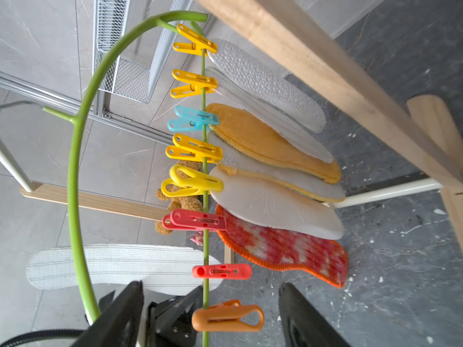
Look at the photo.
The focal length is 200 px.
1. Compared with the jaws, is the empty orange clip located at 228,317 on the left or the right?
right
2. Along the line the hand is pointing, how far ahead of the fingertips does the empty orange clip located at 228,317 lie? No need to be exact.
around 3 cm
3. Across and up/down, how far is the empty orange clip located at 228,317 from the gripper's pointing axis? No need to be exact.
1 cm to the right, 7 cm down
